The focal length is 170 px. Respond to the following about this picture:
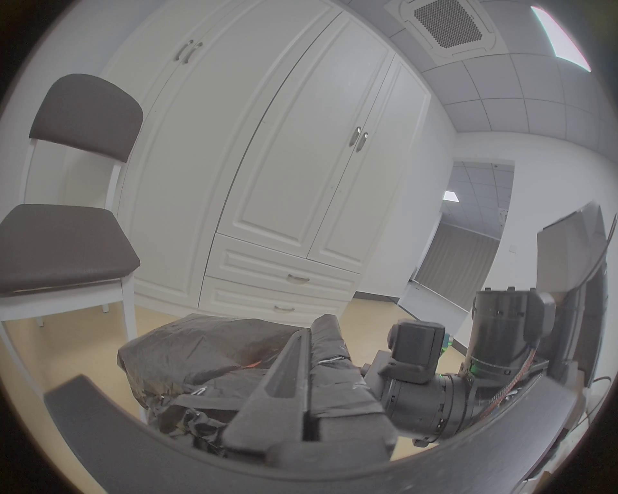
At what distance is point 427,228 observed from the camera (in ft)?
6.663

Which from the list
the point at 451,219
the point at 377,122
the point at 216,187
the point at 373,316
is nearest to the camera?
the point at 216,187

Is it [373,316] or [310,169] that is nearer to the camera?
[310,169]

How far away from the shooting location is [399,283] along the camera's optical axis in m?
2.160

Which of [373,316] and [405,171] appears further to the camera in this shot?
[373,316]

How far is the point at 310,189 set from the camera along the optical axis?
0.660m

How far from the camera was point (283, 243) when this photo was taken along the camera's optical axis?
2.272 feet

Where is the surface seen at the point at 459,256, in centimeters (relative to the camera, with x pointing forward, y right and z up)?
(418.7, 478.0, -27.2)

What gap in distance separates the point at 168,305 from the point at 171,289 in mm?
93

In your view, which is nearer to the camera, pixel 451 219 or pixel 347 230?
pixel 347 230

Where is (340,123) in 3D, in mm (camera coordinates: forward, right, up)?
(606, 133, 529)

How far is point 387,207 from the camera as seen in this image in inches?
33.83

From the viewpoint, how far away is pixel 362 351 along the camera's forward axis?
0.937m

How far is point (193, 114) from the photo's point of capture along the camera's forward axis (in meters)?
0.400

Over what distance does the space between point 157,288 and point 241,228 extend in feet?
1.467

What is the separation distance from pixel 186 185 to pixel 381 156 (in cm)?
86.7

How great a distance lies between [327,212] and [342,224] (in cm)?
10.4

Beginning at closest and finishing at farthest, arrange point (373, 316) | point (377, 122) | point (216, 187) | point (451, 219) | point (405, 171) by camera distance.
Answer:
point (216, 187) < point (377, 122) < point (405, 171) < point (373, 316) < point (451, 219)

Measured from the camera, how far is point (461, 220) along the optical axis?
13.853ft

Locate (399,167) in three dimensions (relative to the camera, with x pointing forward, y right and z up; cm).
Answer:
(80.7, 50.8, 44.6)

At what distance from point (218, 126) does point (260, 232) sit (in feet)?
1.375

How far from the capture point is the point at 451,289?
12.838 ft

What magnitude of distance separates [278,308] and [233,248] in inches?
14.84
